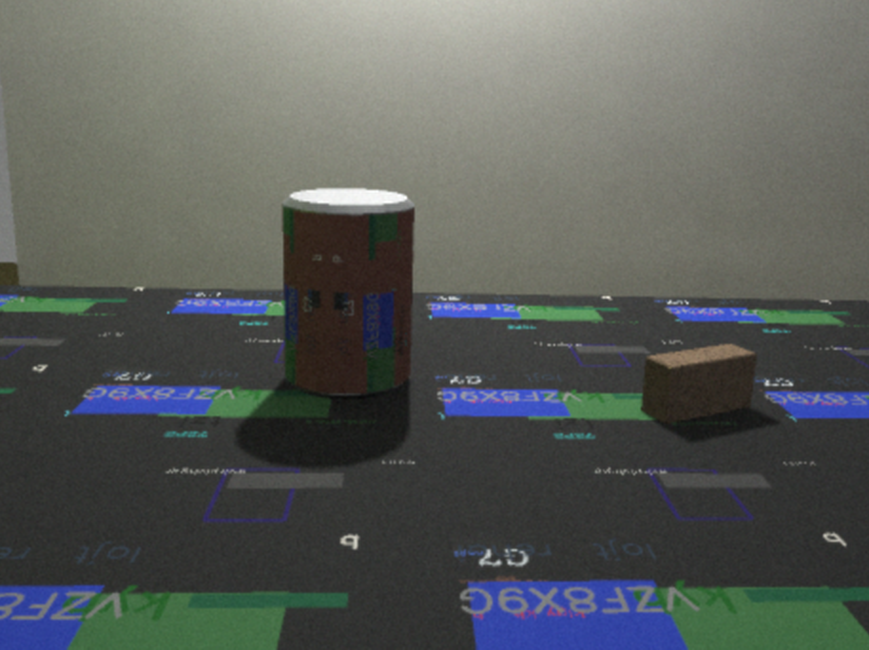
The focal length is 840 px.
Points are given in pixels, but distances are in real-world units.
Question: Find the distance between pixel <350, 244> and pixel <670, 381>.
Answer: 18 cm.

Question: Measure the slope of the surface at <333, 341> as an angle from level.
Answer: 90°.

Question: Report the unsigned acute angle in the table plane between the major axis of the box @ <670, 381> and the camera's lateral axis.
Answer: 26°.

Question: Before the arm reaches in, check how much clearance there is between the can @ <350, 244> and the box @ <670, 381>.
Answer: 13 cm.

